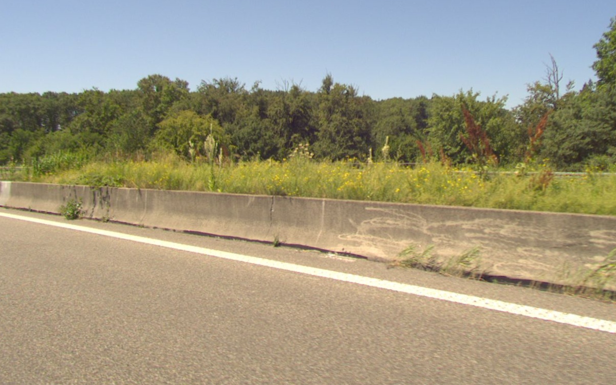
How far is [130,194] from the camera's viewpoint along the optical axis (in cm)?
1175

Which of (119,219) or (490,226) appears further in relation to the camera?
(119,219)

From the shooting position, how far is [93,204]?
12.8 meters

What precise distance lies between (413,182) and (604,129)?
1341 inches

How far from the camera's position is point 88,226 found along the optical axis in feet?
38.0

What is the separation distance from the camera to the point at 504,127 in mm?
32267

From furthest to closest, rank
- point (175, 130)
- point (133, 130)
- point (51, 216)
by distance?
point (133, 130) → point (175, 130) → point (51, 216)

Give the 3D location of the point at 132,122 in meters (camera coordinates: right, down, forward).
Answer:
(-26.83, -10.47, 78.78)

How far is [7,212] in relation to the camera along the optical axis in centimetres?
1528

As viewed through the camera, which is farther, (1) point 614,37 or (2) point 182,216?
(1) point 614,37

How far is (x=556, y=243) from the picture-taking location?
5.84m

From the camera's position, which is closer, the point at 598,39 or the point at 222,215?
the point at 222,215

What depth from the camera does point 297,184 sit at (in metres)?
8.75

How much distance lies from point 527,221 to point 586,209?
714 millimetres

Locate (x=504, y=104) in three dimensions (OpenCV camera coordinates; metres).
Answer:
(12.82, -5.56, 32.77)

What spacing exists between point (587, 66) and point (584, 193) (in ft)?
153

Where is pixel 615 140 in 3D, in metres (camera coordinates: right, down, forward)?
(23.75, -3.90, 38.89)

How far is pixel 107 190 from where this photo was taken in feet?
40.8

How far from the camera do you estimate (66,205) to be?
544 inches

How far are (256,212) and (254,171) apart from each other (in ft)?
7.12

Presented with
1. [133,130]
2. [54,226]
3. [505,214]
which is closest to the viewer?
[505,214]

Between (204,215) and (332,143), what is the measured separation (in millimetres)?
69788

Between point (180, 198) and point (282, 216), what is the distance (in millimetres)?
2821
